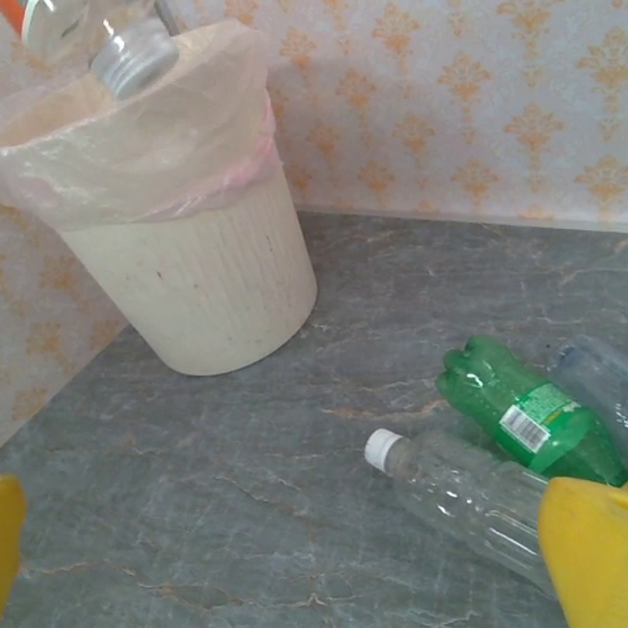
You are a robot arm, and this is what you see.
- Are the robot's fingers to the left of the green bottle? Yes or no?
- yes
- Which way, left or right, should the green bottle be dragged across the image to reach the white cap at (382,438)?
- left
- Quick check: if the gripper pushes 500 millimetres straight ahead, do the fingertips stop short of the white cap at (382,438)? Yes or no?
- no
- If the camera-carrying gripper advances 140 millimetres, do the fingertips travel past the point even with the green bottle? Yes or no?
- no
